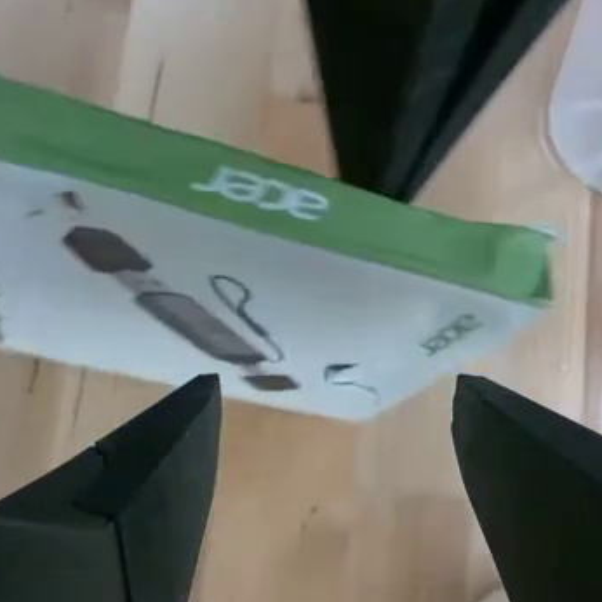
(1) In the end effector's frame, where vertically is the flat white printed box @ column 141, row 274 compared with the gripper's line of pointing? Use cm. Number only. Count down as positive.
Solution: -2.6
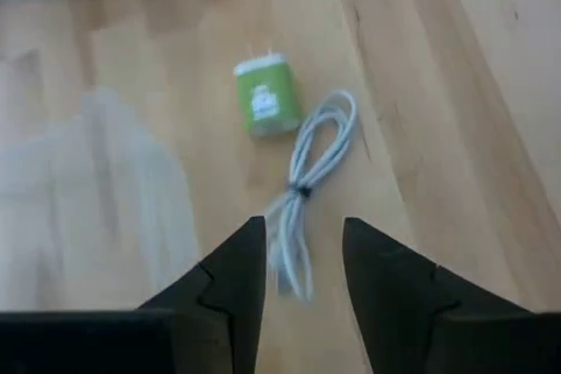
(2) In the end effector's frame, where vertically is the green cube @ column 267, row 97 compared with the gripper's line of pointing? Use cm. Number only. Count down as positive.
Solution: -2.0
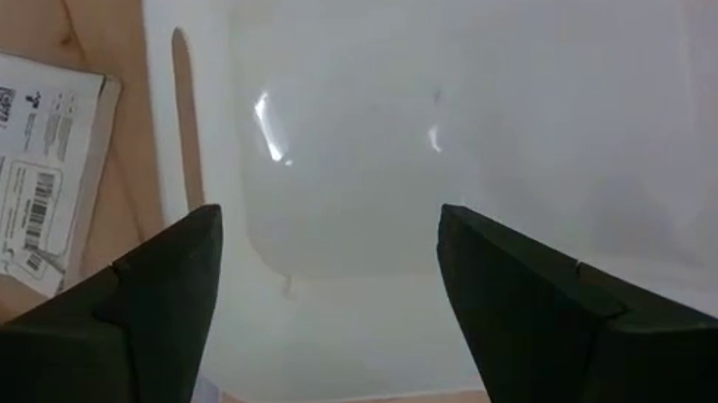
(3) In the end effector's frame, where vertically is the white bin @ column 443, row 106 compared with the gripper's line of pointing? Use cm. Number only. Use signs: + is down.
Solution: -0.5
